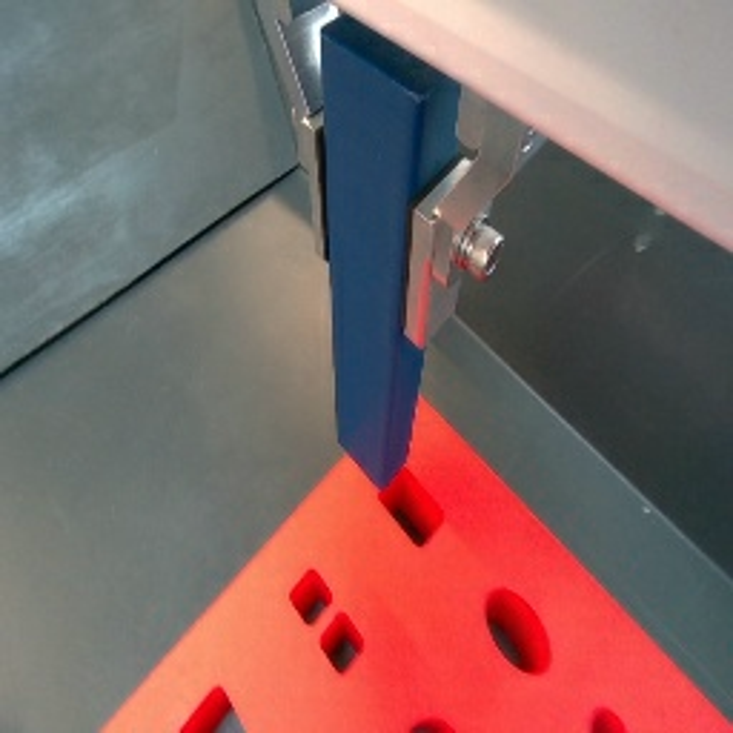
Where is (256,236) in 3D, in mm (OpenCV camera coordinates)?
(-101, -96, 441)

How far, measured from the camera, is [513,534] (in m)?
0.26

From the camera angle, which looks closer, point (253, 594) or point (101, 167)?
point (253, 594)

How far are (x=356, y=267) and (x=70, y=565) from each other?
27.8cm

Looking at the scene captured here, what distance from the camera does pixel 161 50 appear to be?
1.373 ft

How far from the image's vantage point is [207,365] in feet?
1.22

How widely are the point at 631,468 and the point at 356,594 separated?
0.22 m

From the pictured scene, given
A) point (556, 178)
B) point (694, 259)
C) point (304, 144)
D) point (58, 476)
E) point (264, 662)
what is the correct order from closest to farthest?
point (304, 144), point (264, 662), point (694, 259), point (556, 178), point (58, 476)

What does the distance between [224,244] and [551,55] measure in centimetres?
40.6

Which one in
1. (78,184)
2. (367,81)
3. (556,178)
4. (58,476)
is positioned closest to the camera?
(367,81)

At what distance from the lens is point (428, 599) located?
0.799 feet

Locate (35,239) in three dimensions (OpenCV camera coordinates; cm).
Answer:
(-27.2, -8.1, 37.3)

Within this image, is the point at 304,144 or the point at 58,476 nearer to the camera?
the point at 304,144

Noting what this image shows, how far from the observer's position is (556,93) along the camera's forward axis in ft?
0.22

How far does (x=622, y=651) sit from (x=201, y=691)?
0.715 feet

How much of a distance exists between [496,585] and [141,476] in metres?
0.25

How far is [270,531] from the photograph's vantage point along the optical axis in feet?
1.02

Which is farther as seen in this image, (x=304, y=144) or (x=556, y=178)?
(x=556, y=178)

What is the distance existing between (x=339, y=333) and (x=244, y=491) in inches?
7.44

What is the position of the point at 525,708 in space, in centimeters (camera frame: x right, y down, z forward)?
(8.3, 12.8, 22.0)

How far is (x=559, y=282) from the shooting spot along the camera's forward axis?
12.74 inches

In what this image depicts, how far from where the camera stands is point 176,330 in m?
0.39

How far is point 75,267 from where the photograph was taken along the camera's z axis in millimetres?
386
